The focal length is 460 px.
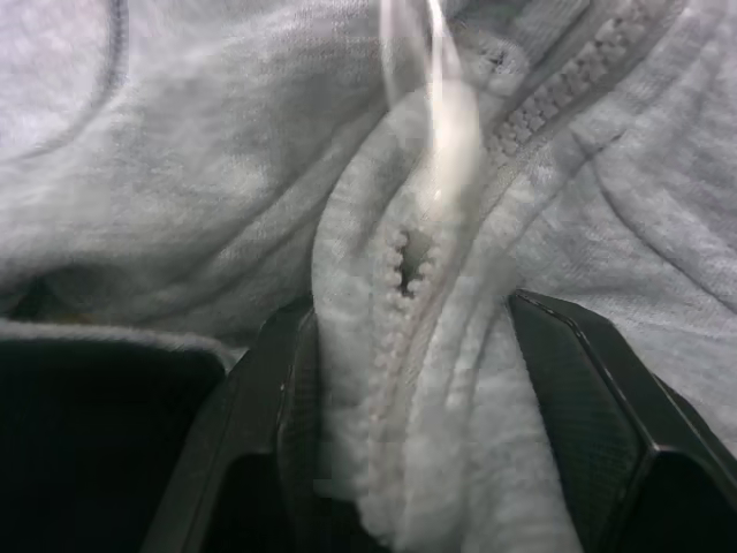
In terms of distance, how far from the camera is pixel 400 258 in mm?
84

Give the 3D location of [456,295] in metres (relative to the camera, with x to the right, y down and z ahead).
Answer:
(0.016, 0.003, 0.084)

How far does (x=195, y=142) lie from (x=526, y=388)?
0.074 metres

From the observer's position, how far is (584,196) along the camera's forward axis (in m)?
0.097

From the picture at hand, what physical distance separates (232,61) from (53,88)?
0.133 ft

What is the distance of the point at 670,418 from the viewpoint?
0.197 feet

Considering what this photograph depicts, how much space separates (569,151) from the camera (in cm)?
9.7

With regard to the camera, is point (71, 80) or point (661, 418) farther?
point (71, 80)

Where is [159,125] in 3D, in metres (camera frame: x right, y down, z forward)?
(-0.037, -0.027, 0.080)

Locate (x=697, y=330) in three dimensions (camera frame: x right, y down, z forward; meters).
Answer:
(0.070, 0.011, 0.095)

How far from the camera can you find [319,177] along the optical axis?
0.295ft

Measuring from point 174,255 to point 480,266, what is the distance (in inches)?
2.22

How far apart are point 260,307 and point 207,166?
0.029 meters

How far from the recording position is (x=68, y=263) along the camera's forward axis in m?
0.077

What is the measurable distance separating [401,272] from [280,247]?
2.4cm

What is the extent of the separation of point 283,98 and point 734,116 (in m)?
0.089

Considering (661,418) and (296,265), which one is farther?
(296,265)

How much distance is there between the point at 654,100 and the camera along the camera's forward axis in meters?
0.092

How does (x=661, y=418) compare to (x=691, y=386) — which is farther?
(x=691, y=386)

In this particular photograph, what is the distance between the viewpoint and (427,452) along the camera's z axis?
0.074 m

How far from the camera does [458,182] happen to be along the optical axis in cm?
8.7
